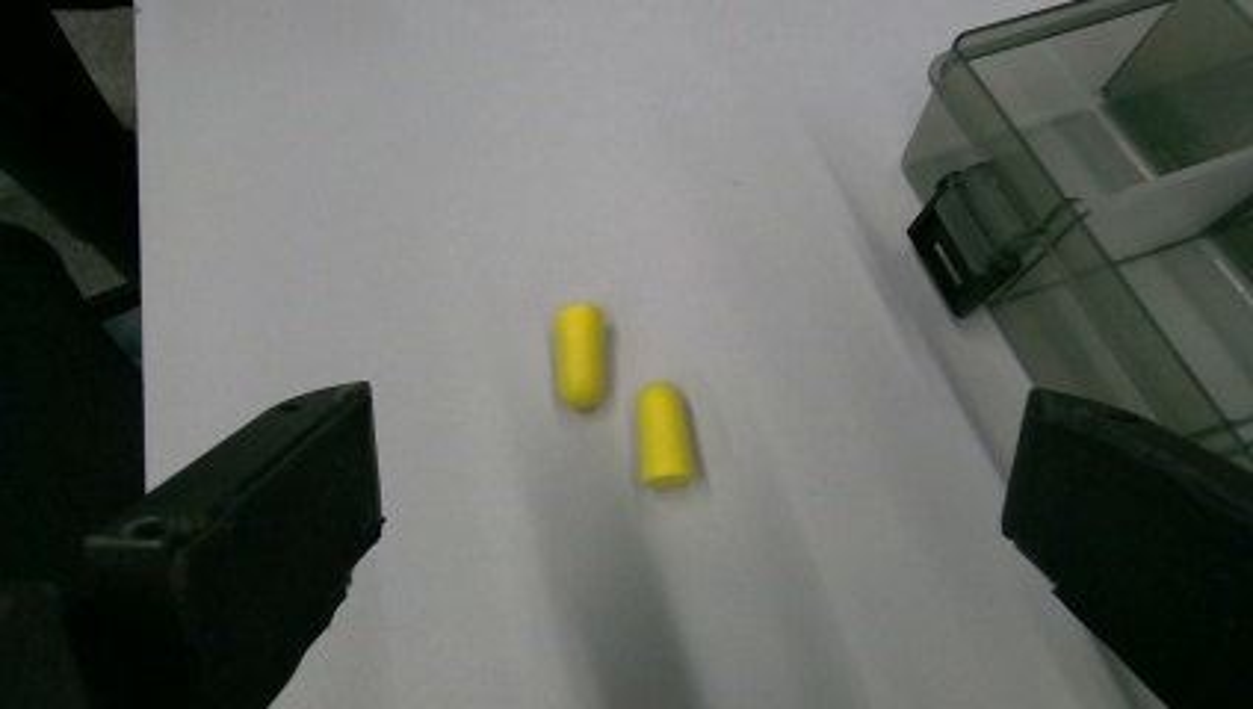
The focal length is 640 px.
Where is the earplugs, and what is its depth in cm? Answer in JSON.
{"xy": [580, 355], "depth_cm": 15.6}
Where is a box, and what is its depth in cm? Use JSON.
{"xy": [1121, 208], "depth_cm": 13.0}
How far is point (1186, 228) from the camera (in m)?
0.157
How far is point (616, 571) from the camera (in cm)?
14.6
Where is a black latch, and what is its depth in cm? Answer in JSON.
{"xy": [967, 246], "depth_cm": 14.6}
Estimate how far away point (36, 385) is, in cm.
18.7
